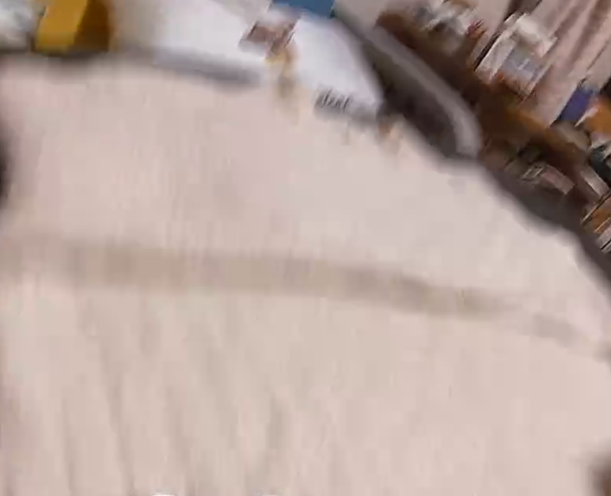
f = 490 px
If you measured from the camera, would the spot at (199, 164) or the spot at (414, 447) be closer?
spot at (414, 447)
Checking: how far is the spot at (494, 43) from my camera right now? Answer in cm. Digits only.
122.5
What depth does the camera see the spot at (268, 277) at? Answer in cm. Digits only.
19.3
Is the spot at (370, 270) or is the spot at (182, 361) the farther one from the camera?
spot at (370, 270)
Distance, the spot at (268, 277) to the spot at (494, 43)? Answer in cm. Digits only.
132.3
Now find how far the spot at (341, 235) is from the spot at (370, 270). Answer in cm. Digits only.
2.1
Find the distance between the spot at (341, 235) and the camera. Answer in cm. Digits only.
22.0
